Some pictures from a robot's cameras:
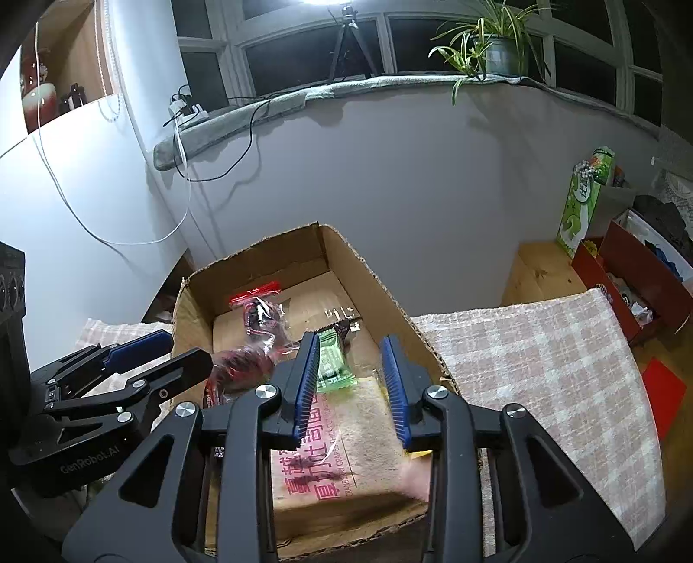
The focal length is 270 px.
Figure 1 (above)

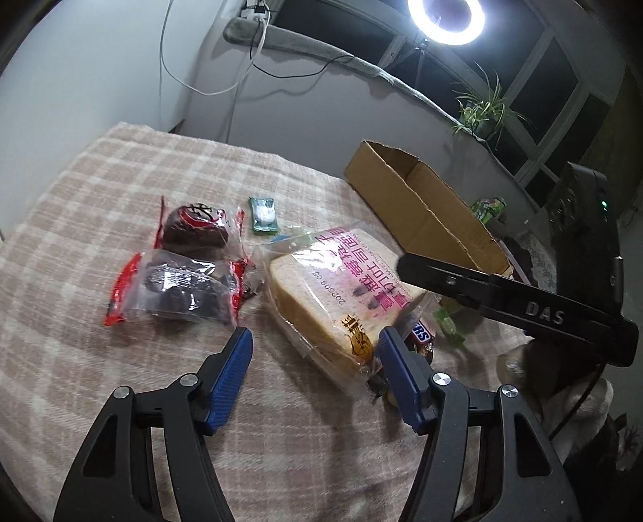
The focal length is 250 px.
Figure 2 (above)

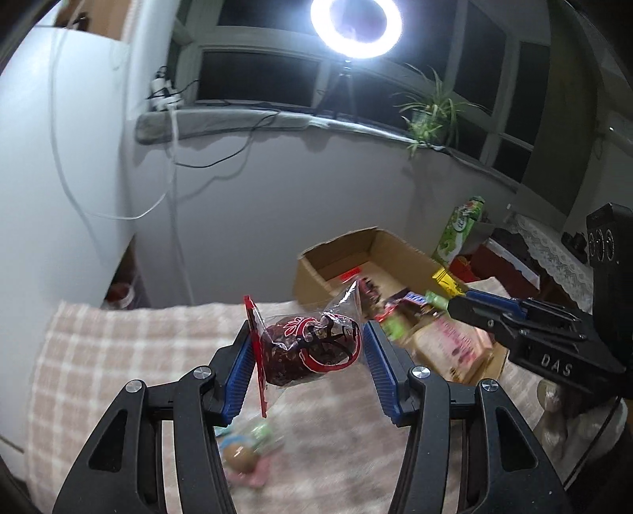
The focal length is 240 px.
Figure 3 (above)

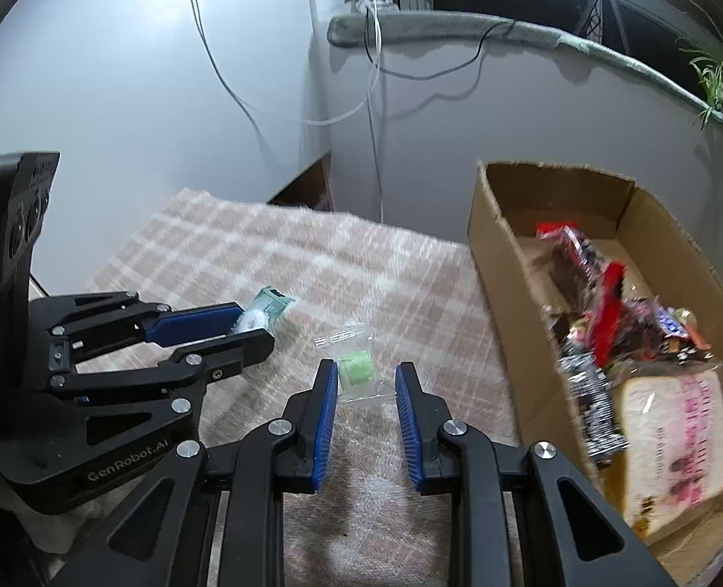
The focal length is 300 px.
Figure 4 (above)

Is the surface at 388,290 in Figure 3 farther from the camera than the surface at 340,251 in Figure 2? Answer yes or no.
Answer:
Yes
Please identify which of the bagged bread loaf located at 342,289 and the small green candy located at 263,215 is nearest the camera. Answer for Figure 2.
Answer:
The bagged bread loaf
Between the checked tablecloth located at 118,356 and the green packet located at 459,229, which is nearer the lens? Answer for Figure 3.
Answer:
The checked tablecloth
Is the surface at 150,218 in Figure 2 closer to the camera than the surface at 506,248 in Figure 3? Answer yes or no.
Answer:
Yes
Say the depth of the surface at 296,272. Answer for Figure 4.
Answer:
21.0 centimetres
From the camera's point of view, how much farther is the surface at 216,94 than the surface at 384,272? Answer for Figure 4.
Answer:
12.9 centimetres
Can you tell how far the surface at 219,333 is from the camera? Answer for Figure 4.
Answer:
15.6 centimetres
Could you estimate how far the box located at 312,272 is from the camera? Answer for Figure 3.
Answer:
25.7 centimetres
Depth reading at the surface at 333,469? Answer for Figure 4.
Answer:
12.6 centimetres
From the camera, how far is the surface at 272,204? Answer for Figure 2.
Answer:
22.8 centimetres
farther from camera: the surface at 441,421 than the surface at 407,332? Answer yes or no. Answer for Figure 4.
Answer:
No
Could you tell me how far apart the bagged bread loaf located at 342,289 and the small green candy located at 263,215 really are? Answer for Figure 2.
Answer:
11.6 centimetres
